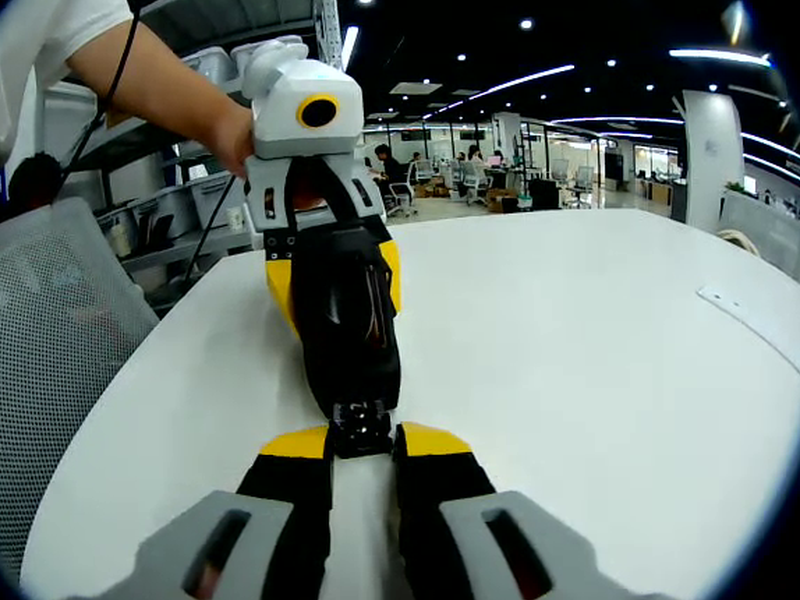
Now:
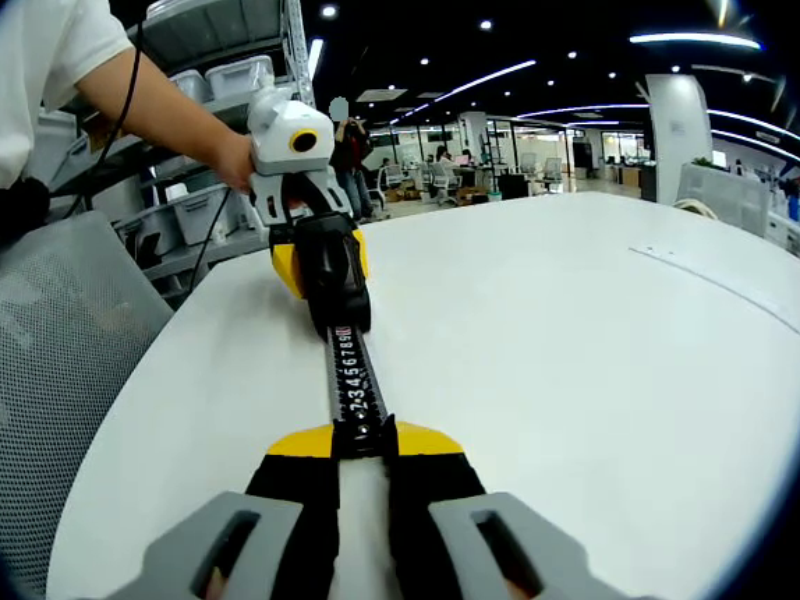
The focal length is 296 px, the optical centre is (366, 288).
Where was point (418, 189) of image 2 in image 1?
[448, 186]
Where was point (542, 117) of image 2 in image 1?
[576, 124]
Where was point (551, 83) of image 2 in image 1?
[588, 89]
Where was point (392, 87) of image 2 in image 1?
[427, 81]
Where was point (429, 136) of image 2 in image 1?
[462, 133]
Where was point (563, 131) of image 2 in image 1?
[596, 140]
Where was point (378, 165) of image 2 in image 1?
[408, 159]
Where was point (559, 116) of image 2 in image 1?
[593, 124]
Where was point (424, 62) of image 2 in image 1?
[461, 57]
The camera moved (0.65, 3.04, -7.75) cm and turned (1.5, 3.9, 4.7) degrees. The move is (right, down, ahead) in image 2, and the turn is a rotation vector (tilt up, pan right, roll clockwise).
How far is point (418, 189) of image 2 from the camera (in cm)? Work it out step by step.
In image 1: (448, 186)
Lens distortion: small
Corrected for the turn = (448, 186) rotated by (-1.5, -3.9, -4.7) degrees = (418, 191)
Disparity in y = 191 − 189 = 2 px, too small to triangulate
Estimated depth ≈ 521.9 cm
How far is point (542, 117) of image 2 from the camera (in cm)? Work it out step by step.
In image 1: (576, 124)
Lens distortion: too large to triangulate
Estimated depth ≈ 481.6 cm
